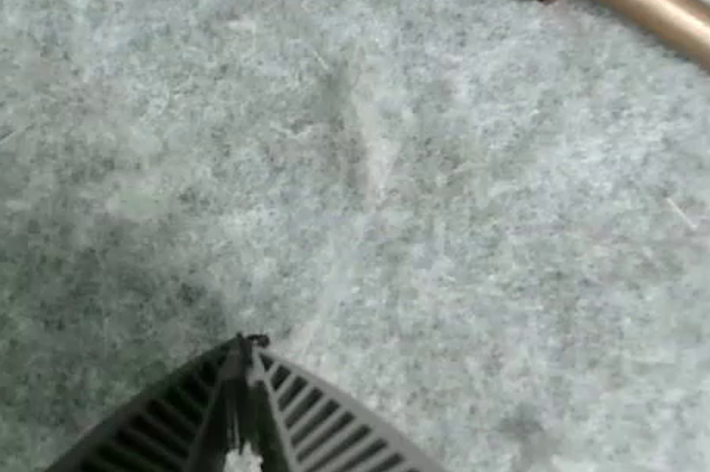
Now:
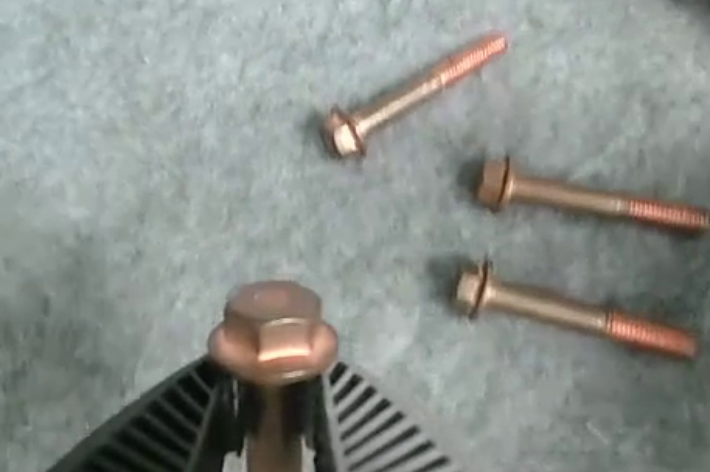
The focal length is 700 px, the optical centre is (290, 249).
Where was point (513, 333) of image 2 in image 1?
[597, 41]
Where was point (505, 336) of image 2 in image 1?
[584, 44]
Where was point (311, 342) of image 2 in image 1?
moved
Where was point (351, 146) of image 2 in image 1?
out of view
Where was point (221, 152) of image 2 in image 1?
out of view
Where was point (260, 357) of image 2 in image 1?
moved
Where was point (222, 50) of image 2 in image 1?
out of view
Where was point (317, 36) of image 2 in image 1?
out of view
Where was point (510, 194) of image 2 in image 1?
out of view
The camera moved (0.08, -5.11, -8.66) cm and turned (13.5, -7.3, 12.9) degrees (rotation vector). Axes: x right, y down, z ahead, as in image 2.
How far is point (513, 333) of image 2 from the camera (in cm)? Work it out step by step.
In image 1: (597, 41)
Lens distortion: small
Without the rotation = (597, 41) rotated by (-13.5, 7.3, -12.9) degrees = (652, 131)
Disparity in y = 131 - 333 = -202 px
Pixels from centre = 131 - 249 = -118 px
Depth = (focal length * move down - pixels from centre * move ahead) / disparity = (700 * (-5.11) - (-118) * (-8.66)) / (-202) = (-3577 - 1021.88) / (-202) = -4598.88 / (-202) = 22.8 cm
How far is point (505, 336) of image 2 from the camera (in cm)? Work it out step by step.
In image 1: (584, 44)
Lens distortion: small
Without the rotation = (584, 44) rotated by (-13.5, 7.3, -12.9) degrees = (640, 137)
Disparity in y = 137 - 336 = -199 px
Pixels from centre = 137 - 249 = -112 px
Depth = (focal length * move down - pixels from centre * move ahead) / disparity = (700 * (-5.11) - (-112) * (-8.66)) / (-199) = (-3577 - 969.92) / (-199) = -4546.92 / (-199) = 22.8 cm
